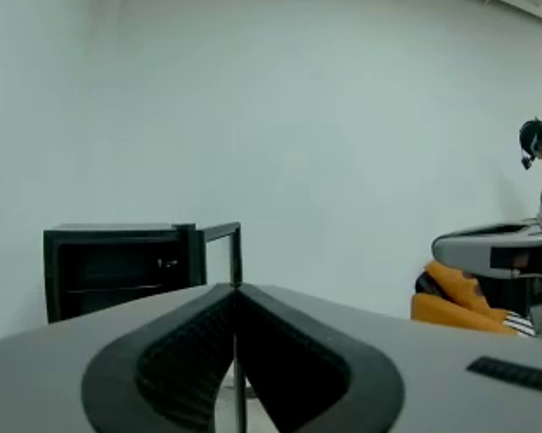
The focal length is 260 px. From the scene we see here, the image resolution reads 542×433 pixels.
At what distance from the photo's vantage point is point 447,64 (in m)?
1.485

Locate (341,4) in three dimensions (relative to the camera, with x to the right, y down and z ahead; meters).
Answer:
(0.521, -1.342, 1.343)

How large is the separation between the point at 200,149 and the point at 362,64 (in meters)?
1.105

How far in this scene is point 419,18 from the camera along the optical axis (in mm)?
1433

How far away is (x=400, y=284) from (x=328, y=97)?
1159 millimetres

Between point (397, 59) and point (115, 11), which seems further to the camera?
point (397, 59)

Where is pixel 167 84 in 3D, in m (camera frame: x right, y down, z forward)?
(-0.567, -0.717, 1.232)

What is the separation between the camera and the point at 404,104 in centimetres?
144.9

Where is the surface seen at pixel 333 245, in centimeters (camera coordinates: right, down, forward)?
(33.3, 15.7, 143.9)

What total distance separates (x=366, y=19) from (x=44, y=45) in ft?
6.145

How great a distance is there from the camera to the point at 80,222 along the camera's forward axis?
120.6 centimetres

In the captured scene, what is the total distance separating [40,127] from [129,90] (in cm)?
54.8

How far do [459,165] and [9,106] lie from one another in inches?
94.02

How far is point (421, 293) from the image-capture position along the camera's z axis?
1.474 metres

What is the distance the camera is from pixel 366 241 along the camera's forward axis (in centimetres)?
146.7

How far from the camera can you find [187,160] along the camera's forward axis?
128.8 cm

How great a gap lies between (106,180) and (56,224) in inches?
13.64

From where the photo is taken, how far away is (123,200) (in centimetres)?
125.5

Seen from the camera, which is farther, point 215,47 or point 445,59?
point 445,59

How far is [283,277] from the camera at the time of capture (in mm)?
1413
